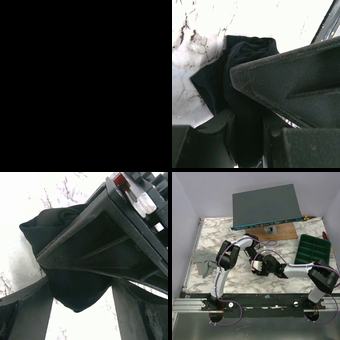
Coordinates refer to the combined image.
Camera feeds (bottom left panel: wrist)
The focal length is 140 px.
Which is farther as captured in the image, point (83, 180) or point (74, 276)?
point (83, 180)

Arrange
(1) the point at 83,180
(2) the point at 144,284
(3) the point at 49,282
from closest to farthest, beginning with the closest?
(2) the point at 144,284
(3) the point at 49,282
(1) the point at 83,180

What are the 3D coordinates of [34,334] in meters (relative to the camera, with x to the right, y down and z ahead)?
(-0.033, 0.053, 0.092)

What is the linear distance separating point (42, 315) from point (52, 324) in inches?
2.45

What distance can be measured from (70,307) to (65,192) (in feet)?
0.40

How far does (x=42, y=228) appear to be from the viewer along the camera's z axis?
10.4 centimetres

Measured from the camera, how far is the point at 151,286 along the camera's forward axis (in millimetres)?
99

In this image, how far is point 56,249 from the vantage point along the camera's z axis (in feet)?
0.34

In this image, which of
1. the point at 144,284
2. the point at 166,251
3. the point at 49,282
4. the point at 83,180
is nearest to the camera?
the point at 166,251

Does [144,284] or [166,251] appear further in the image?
[144,284]

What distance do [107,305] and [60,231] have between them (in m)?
0.14

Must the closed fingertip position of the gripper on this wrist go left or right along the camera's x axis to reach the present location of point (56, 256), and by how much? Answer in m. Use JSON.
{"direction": "left", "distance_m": 0.020}

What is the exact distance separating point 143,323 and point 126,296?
0.03 meters

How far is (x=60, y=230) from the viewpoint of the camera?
0.10 meters

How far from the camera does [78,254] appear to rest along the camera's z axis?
0.10 metres

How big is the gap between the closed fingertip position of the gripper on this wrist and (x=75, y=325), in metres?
0.07

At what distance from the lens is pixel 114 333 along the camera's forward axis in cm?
20.0

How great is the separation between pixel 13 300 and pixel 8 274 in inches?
2.82

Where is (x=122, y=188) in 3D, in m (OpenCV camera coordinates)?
(0.019, -0.033, 0.067)

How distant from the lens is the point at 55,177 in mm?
145

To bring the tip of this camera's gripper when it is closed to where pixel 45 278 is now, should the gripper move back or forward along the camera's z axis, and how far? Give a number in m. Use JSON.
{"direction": "back", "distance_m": 0.027}

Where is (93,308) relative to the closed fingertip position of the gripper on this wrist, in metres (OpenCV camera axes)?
(0.014, 0.049, 0.032)

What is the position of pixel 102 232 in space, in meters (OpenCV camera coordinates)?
(0.012, -0.015, 0.086)

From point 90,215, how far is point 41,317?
83mm

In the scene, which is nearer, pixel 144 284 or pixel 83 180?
pixel 144 284

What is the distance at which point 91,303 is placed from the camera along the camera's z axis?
5.25 inches

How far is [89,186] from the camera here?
161 mm
